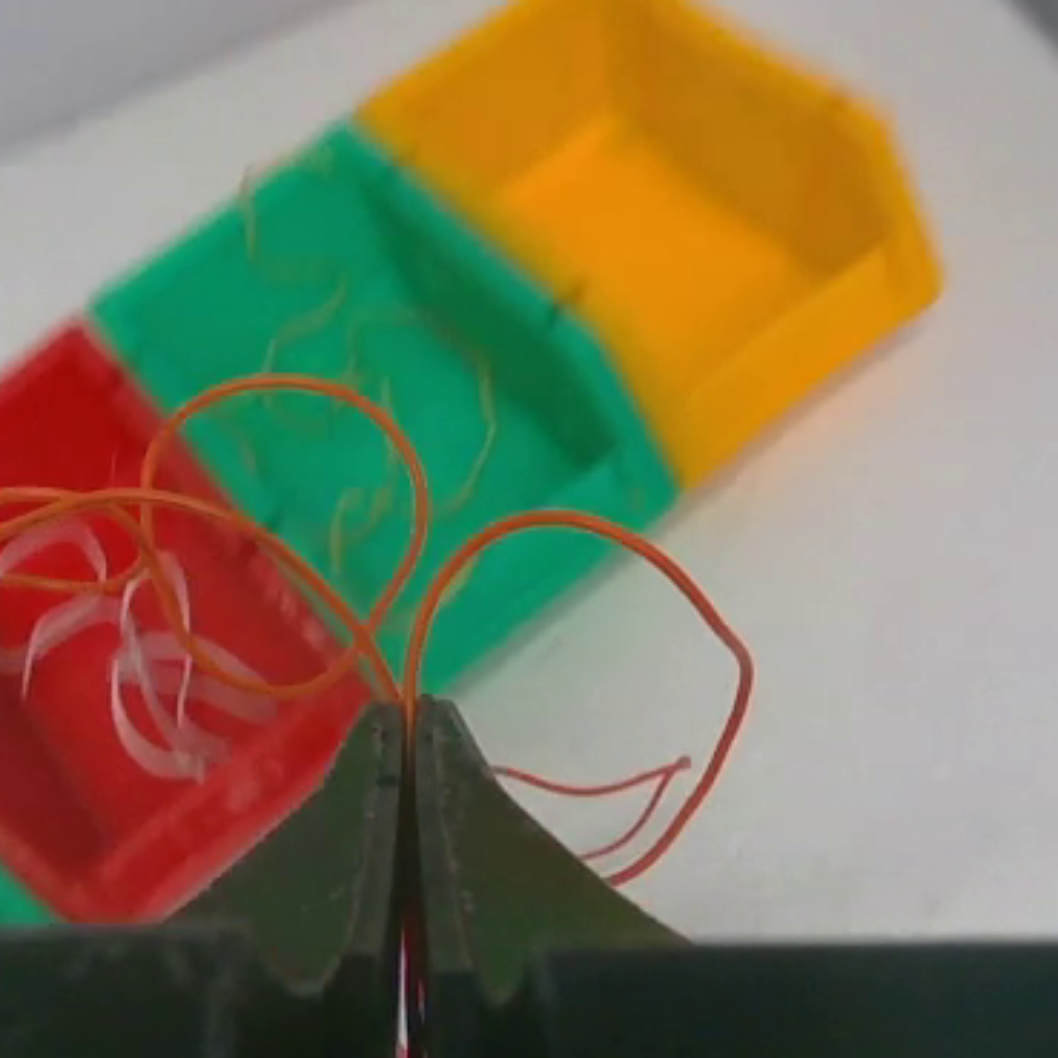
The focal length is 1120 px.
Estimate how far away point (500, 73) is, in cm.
42.6
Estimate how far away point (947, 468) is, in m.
0.39
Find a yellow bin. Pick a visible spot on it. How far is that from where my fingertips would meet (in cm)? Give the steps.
Where the fingertips would meet: pixel (409, 726), depth ≈ 14.9 cm
Yellow bin: pixel (686, 184), depth ≈ 45.3 cm
Forward = object depth − fingertip depth = 45.3 − 14.9 = 30.4 cm
Right of the fingertips ≈ 11.0 cm
Down from the fingertips ≈ -18.4 cm
Total distance = √(forward² + right² + down²) = √(30.4² + 11.0² + (-18.4)²) = 37.2 cm
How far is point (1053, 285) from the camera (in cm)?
40.9
